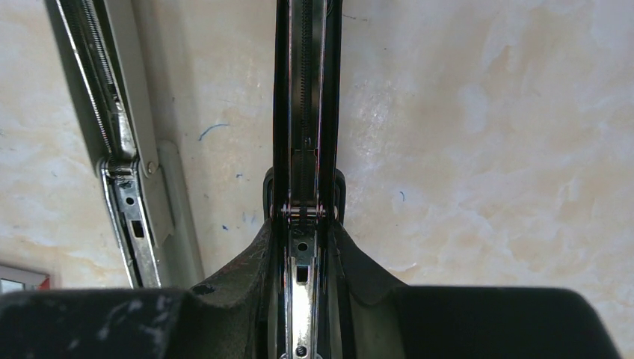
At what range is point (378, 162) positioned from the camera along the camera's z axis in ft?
0.567

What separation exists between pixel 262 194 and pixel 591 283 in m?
0.223

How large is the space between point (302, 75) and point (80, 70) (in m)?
0.091

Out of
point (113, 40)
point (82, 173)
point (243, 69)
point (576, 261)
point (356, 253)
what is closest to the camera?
point (356, 253)

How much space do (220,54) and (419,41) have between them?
9.1 cm

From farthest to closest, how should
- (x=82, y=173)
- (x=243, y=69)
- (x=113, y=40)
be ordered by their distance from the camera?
(x=82, y=173)
(x=243, y=69)
(x=113, y=40)

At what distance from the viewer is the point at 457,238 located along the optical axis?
0.639 ft

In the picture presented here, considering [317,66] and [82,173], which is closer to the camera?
[317,66]

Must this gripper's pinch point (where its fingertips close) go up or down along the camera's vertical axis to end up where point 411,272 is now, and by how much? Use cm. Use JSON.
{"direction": "down", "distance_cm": 3.7}

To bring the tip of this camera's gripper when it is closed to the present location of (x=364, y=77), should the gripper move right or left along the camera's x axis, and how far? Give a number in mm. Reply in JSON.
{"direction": "right", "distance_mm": 26}

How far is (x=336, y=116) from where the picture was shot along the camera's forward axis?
115mm

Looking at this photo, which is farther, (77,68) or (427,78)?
(427,78)

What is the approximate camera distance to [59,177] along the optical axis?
0.571 feet

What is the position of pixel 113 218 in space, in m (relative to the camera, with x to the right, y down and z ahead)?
(-0.096, 0.017, 0.151)

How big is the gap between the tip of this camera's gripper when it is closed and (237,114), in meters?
0.066

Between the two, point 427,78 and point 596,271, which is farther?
point 596,271

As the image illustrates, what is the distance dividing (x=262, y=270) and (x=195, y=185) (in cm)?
10.6

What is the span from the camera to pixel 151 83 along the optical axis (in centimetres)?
15.4

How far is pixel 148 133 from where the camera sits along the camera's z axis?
0.148 m

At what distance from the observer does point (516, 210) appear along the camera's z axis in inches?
7.36

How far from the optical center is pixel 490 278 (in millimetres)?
209

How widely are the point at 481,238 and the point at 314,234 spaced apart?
12.2 cm

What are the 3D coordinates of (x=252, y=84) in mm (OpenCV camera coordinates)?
(-31, -47, 154)

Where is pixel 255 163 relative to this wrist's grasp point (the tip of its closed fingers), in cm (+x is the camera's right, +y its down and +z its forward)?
(-2.9, -3.0, 2.3)

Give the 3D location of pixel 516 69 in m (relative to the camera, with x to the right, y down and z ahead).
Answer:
(0.095, -0.054, 0.153)

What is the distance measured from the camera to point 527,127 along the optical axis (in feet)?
0.543

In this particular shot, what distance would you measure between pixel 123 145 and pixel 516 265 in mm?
233
